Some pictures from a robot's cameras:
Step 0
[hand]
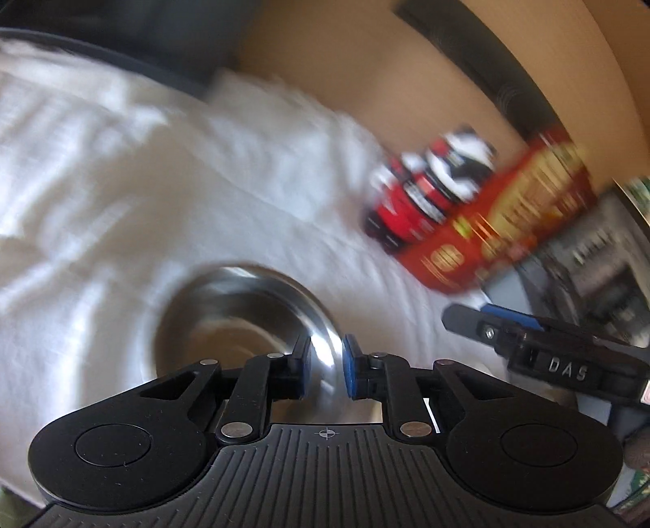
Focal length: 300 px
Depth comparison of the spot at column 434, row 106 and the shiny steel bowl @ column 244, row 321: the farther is the spot at column 434, row 106.
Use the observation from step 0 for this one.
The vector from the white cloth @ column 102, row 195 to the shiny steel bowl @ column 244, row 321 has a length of 19 cm.
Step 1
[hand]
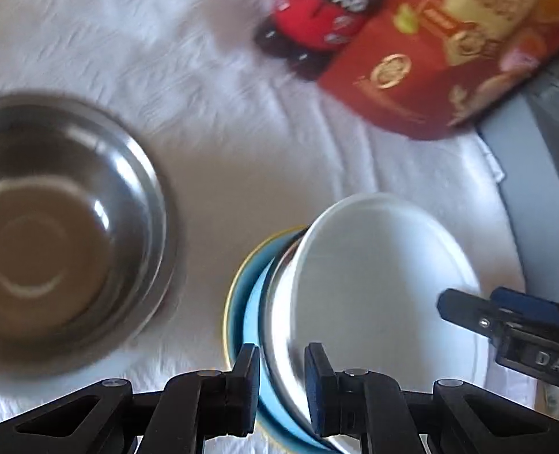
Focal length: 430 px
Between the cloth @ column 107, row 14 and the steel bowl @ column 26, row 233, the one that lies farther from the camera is the cloth.
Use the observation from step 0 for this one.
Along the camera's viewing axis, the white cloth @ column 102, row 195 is 23 cm out.
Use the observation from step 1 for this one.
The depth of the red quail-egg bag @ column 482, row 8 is 32 cm.
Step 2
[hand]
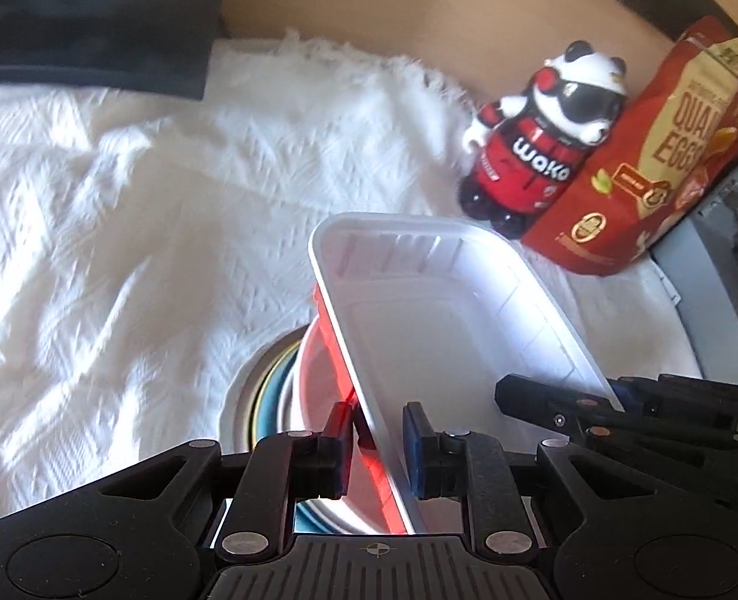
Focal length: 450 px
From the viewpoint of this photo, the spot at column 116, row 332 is 27 cm away.
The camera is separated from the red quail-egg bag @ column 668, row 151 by 35 cm.
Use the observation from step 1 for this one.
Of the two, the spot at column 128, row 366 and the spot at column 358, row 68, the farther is the spot at column 358, row 68.
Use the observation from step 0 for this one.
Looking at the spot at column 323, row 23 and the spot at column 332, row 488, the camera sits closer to the spot at column 332, row 488.
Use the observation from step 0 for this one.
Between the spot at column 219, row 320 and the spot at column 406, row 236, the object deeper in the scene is the spot at column 406, row 236.
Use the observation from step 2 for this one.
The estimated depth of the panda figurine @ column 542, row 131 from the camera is 39 cm.
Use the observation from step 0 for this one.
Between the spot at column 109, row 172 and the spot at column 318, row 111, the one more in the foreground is the spot at column 109, row 172.
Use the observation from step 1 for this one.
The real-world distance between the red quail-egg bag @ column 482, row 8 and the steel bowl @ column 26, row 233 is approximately 41 cm.
